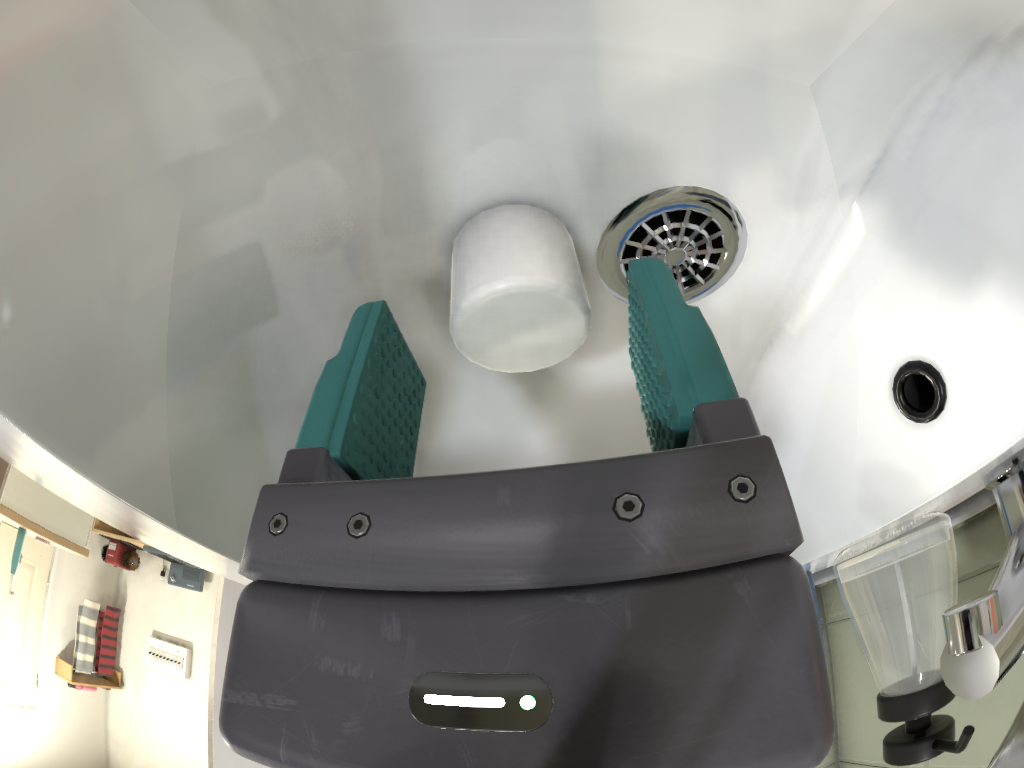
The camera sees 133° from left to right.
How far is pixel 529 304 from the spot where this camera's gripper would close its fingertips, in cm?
0.9

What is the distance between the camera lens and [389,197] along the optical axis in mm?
133

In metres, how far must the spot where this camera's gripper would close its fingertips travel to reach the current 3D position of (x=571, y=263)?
0.027

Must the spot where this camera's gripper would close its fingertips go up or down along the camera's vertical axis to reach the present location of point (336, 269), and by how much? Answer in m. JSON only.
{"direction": "up", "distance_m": 0.023}

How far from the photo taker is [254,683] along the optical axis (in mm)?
50

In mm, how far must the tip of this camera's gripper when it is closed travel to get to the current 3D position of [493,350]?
15

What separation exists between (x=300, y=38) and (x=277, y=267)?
6.8cm

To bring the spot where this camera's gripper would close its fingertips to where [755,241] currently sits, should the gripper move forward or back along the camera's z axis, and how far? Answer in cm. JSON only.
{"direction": "forward", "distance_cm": 2.4}

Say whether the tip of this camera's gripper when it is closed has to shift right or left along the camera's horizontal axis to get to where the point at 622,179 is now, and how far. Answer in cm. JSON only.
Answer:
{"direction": "right", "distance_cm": 3.6}

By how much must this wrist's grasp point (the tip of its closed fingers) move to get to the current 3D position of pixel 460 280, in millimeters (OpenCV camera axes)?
(-17, -15, 1)

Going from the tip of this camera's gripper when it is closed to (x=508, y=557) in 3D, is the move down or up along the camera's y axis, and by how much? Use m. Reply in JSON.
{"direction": "down", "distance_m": 0.042}

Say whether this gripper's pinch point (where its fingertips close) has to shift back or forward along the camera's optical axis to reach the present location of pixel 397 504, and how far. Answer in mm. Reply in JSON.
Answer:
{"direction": "back", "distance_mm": 61}

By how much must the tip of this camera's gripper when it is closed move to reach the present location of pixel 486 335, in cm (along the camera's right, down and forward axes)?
(-0.9, 0.2, 0.5)

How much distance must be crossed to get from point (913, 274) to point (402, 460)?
0.195 metres

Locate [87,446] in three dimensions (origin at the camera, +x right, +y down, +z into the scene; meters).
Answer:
(-0.104, 0.015, 0.071)

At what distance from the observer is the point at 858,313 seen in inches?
5.78

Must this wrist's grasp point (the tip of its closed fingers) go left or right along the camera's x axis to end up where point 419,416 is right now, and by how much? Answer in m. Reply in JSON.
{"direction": "left", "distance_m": 0.030}

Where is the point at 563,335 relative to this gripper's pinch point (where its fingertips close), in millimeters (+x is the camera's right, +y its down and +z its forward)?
(15, 2, 8)

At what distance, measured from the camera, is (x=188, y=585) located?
86.09 inches

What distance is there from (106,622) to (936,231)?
3.878 meters
